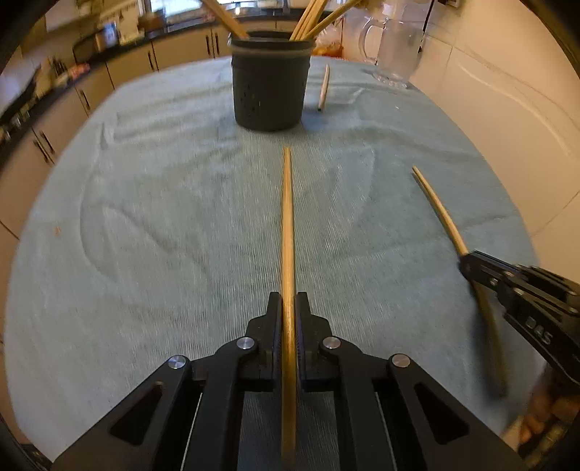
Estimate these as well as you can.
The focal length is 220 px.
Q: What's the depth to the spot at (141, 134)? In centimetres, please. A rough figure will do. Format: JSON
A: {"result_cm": 21}
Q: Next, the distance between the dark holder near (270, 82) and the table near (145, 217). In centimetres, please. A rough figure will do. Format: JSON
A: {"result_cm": 16}
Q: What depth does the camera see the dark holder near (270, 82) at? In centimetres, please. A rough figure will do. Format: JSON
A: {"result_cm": 16}
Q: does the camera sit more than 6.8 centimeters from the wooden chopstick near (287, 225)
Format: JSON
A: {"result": true}
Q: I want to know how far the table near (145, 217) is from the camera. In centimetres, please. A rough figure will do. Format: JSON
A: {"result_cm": 16}
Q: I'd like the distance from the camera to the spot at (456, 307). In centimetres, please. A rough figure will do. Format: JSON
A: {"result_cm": 13}
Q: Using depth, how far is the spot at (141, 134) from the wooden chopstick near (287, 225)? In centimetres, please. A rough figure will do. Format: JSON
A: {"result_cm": 23}
